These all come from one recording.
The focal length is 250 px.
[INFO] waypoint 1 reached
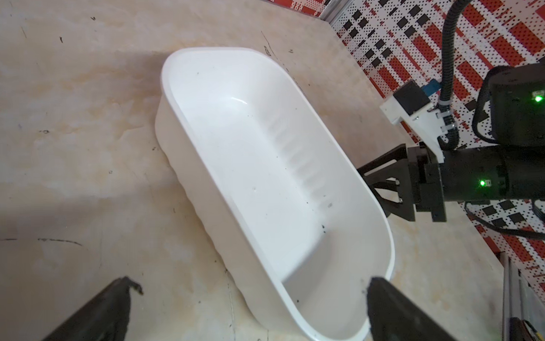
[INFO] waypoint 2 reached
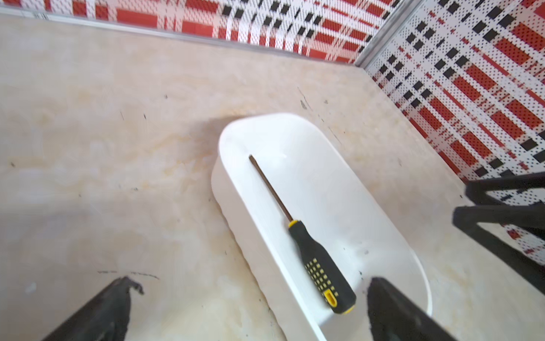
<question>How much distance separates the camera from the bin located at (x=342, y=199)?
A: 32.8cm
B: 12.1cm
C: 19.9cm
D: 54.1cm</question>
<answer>A</answer>
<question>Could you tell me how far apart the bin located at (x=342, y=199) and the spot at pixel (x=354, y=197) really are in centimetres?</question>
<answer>1.4cm</answer>
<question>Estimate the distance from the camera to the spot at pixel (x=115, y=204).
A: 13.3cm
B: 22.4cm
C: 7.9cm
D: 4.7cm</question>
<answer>B</answer>
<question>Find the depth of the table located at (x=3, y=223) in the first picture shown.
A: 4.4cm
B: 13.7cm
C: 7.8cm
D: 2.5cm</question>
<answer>B</answer>
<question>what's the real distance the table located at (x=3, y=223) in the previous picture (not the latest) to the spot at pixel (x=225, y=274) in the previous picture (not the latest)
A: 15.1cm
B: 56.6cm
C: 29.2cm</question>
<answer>A</answer>
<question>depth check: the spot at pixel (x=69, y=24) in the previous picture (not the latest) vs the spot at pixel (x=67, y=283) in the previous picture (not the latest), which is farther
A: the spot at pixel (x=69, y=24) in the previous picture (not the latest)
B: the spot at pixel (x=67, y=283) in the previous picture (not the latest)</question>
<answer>A</answer>
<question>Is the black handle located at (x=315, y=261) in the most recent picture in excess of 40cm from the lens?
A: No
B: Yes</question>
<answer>A</answer>
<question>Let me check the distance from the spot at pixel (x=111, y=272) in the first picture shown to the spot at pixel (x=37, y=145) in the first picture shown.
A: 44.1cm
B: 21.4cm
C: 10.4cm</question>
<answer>C</answer>
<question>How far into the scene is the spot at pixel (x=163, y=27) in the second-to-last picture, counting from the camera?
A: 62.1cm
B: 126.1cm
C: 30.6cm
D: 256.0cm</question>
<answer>C</answer>
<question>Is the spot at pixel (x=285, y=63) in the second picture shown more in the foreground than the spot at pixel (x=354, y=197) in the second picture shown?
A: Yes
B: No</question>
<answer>B</answer>
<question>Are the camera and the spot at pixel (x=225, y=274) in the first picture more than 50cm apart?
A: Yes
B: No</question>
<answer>B</answer>
